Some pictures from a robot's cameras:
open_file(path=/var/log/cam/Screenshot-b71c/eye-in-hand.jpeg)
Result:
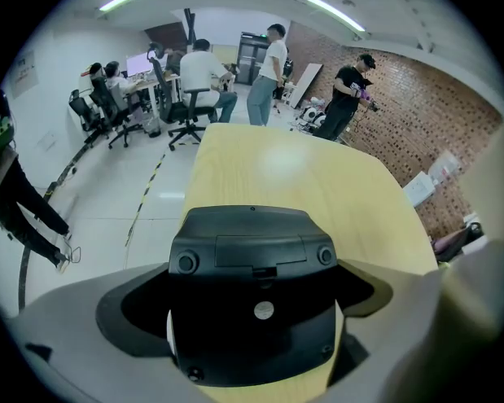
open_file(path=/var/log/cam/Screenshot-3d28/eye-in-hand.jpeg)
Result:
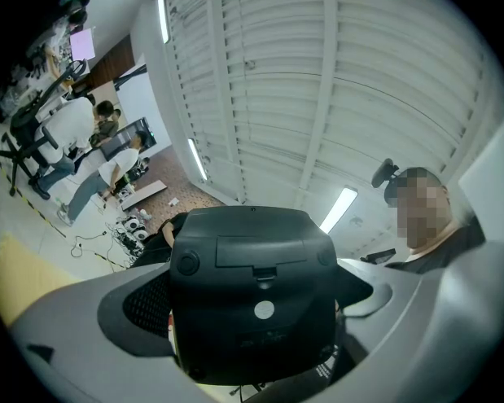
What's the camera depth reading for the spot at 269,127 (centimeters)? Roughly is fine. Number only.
180

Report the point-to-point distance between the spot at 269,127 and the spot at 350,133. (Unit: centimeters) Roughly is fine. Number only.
120

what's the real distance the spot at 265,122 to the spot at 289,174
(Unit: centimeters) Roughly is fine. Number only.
102

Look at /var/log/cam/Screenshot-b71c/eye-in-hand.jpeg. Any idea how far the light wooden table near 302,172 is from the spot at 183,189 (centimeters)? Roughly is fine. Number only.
112

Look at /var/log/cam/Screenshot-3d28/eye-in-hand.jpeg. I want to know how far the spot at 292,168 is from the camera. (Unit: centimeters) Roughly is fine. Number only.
208

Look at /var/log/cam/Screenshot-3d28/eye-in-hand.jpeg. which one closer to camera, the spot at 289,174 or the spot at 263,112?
spot at 263,112

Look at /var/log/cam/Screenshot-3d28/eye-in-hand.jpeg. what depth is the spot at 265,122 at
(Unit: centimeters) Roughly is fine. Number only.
177

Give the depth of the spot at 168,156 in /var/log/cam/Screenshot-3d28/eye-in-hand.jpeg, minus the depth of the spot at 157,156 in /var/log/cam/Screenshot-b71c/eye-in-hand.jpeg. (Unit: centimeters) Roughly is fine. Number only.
498

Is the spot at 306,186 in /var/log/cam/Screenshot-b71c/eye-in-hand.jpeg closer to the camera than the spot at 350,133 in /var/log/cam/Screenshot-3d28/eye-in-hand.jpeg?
Yes

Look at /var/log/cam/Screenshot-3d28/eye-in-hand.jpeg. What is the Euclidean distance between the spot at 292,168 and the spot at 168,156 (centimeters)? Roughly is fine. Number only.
728

